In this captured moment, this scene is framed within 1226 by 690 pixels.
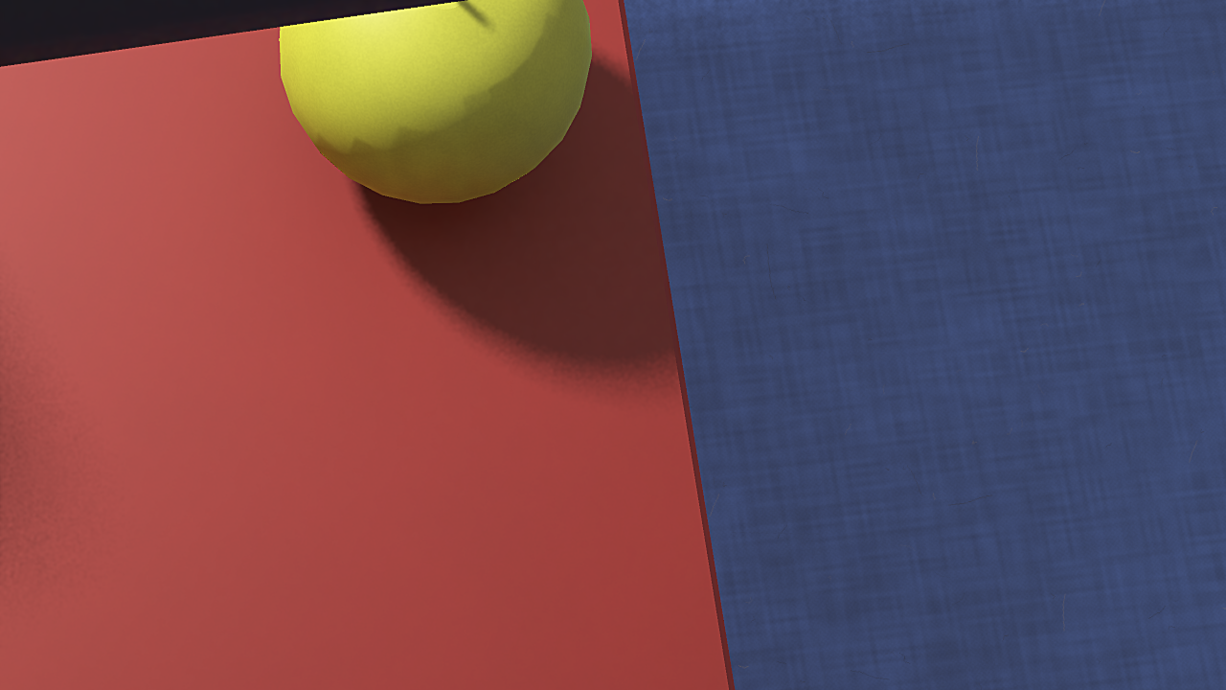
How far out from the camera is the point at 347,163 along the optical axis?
3.504 ft

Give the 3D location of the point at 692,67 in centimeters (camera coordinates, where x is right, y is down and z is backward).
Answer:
(3.9, -13.5, -196.3)

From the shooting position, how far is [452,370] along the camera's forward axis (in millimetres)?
1094

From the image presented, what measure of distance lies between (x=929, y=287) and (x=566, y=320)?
2.796 feet

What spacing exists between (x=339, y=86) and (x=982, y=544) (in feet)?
2.94

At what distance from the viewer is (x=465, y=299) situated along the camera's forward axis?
1.10 metres

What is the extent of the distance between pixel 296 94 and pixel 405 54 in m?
0.04

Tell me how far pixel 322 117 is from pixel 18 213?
0.313ft

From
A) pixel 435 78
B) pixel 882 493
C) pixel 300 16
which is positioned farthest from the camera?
pixel 882 493

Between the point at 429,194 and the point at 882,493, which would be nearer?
the point at 429,194

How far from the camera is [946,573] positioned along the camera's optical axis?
1.89 metres

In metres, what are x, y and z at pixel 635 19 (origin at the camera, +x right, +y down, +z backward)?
(0.011, -0.159, -1.969)

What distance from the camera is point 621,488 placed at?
1.09 meters

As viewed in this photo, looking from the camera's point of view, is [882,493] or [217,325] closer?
[217,325]

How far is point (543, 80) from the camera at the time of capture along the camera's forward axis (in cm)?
105.6

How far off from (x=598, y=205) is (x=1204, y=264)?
2.925 ft

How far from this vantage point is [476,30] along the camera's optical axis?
3.431 ft

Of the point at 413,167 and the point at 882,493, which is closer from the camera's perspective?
the point at 413,167

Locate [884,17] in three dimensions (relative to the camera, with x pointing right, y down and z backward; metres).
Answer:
(0.133, -0.161, -1.983)

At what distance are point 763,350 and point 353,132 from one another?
0.88 metres

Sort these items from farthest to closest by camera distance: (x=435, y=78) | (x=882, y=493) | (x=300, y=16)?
(x=882, y=493) → (x=435, y=78) → (x=300, y=16)

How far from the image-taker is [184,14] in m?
0.54

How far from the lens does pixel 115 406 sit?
1081 mm
